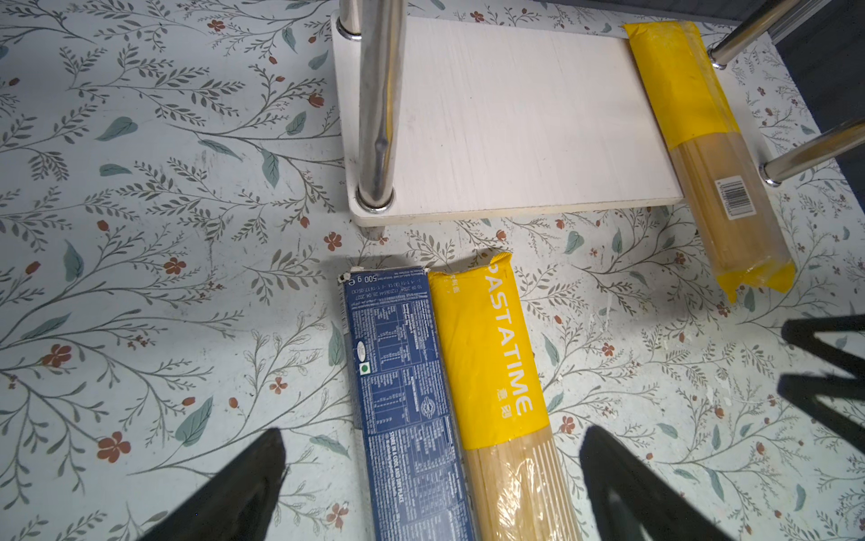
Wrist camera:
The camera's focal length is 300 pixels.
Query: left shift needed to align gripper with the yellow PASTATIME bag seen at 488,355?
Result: No.
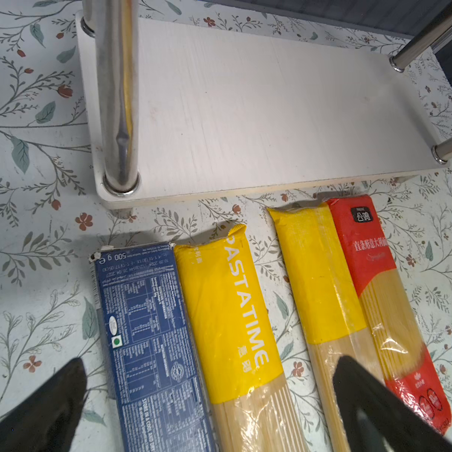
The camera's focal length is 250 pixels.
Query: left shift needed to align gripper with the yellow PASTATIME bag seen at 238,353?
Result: No.
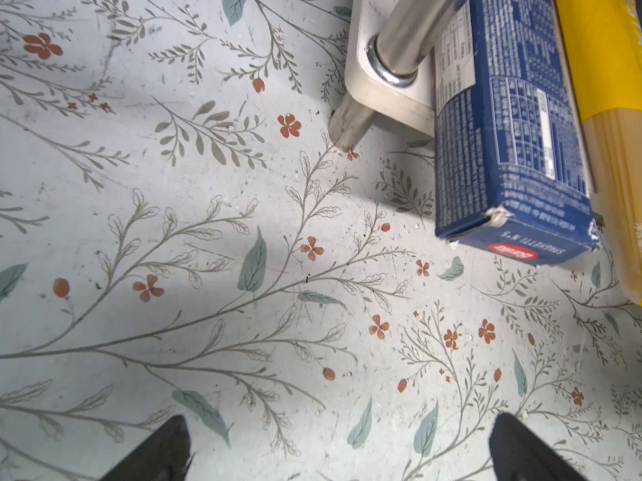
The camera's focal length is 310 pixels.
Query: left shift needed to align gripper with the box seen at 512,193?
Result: No.
